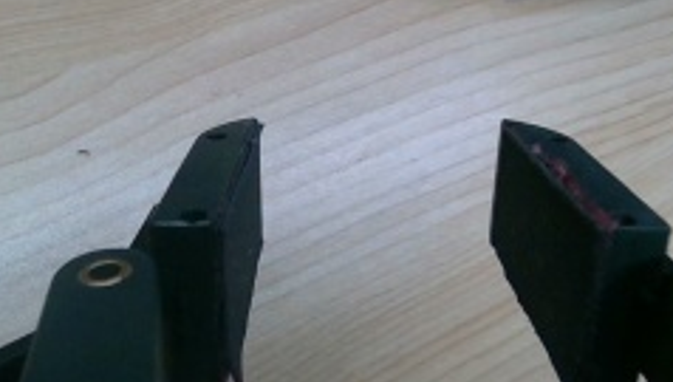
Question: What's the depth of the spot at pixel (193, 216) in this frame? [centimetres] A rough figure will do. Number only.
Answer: 8

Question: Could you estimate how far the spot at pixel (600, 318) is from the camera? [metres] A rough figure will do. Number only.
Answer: 0.08

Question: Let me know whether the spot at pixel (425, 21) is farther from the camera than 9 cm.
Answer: yes

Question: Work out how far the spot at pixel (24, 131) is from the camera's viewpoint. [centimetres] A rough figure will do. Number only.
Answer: 15

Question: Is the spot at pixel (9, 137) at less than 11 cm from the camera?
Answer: no

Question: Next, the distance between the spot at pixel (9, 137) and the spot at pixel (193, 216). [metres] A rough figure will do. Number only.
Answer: 0.10

